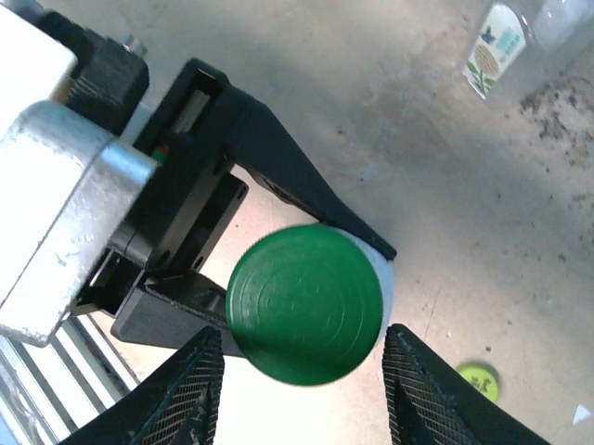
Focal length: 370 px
**By how much does the camera's distance to the cap at 305,302 exceed its distance to the surface at 84,108? (Unit: mm) Answer in JSON.**
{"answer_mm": 21}

**The surface at 500,22 or the surface at 46,252: which one is nearer the camera? Answer in JSON.**
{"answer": "surface at 46,252"}

**Estimate the camera's range to the surface at 103,167. (Unit: mm) Answer in JSON.**
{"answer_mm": 64}

**I want to know how far the surface at 536,117 is from the camera. (Unit: mm) Answer in JSON.**
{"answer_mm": 281}

**Give an estimate of the distance between the surface at 84,108 and the cap at 305,302. (Unit: mm) Answer in JSON.**
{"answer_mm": 65}

